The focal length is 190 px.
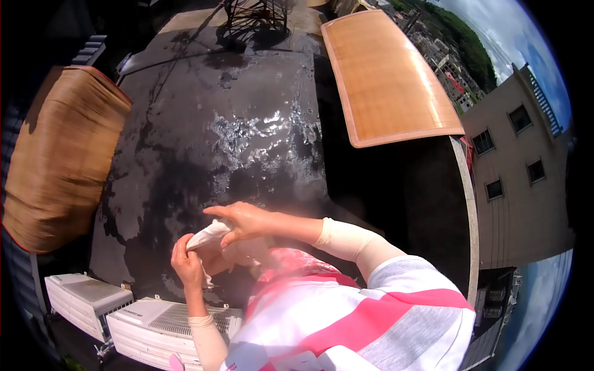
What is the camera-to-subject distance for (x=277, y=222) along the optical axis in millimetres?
350

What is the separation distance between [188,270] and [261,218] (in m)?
0.192

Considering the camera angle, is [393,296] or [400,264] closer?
[393,296]

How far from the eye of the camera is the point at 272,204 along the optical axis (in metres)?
1.341

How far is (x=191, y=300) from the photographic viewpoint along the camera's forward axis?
1.023ft

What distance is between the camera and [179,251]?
32.4cm

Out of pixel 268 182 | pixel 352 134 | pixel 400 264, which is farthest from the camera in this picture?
pixel 268 182

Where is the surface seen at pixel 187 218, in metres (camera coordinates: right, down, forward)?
(-0.707, 0.228, 1.174)

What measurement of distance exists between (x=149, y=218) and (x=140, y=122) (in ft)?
2.856

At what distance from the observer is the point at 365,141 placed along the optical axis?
1093 millimetres

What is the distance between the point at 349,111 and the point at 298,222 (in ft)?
3.708

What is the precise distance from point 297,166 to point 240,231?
45.12 inches

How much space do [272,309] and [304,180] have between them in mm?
1211

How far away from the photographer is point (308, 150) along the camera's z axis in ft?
4.998

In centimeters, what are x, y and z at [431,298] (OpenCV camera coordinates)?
(14.6, 11.7, 12.9)

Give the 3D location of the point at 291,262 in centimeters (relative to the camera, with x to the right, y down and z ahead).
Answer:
(0.5, 24.6, 57.3)

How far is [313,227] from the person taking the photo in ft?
1.172

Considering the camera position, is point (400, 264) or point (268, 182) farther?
point (268, 182)

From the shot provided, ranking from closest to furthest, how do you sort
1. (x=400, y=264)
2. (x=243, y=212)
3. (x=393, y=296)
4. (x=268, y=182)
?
(x=393, y=296), (x=400, y=264), (x=243, y=212), (x=268, y=182)

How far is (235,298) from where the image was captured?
3.476 feet

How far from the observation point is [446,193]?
1.027 meters

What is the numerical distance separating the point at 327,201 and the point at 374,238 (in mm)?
1066

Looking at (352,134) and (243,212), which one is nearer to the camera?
(243,212)
